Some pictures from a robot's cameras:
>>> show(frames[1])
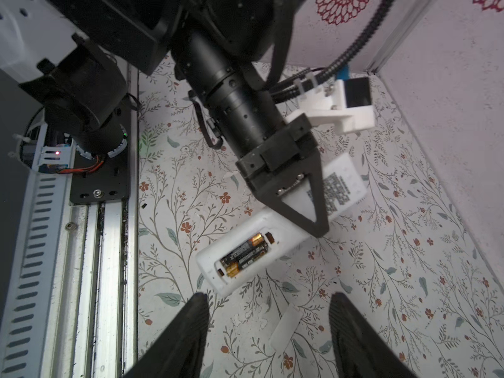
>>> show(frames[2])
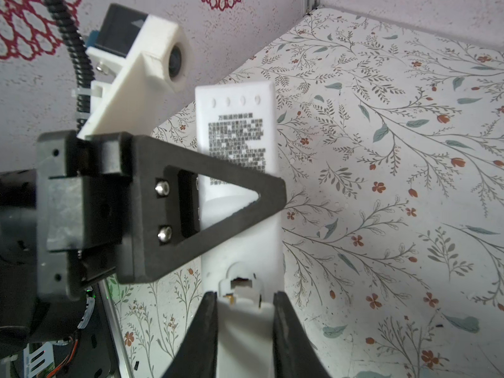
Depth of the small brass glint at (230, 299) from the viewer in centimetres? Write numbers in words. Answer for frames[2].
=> Nine centimetres.
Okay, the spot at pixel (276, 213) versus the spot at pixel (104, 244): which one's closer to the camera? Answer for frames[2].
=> The spot at pixel (104, 244).
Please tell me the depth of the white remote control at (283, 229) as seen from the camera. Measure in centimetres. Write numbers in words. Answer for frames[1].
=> Twenty centimetres.
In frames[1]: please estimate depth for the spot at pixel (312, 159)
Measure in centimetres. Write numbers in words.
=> Seventeen centimetres.
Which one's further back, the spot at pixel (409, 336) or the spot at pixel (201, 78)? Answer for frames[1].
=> The spot at pixel (409, 336).
